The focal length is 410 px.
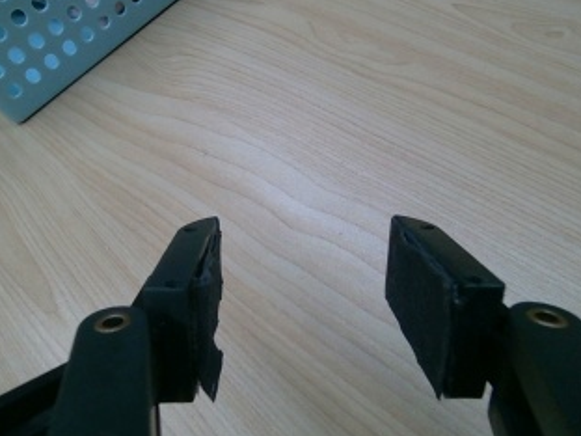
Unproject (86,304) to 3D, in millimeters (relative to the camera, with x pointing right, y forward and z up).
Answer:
(-98, 190, -42)

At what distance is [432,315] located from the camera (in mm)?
79

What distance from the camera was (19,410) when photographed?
0.195 ft

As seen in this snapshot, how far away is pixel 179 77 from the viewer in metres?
0.263

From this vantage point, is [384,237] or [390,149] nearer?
[384,237]

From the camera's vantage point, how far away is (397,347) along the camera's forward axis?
16.6 centimetres

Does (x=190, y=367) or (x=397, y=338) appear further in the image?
(x=397, y=338)

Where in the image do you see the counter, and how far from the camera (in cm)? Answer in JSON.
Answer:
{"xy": [436, 109], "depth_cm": 22.5}

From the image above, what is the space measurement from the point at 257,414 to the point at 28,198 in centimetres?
17.9

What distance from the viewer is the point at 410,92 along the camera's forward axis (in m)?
0.233

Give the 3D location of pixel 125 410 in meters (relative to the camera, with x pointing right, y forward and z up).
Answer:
(-0.021, 0.049, -0.024)

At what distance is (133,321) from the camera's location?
6.6 centimetres

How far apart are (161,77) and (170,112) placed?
0.116 ft

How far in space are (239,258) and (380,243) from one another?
0.067 metres

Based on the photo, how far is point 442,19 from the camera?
26.0 centimetres

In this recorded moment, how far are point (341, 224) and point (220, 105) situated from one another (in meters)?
0.110

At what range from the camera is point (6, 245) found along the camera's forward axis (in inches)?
8.40
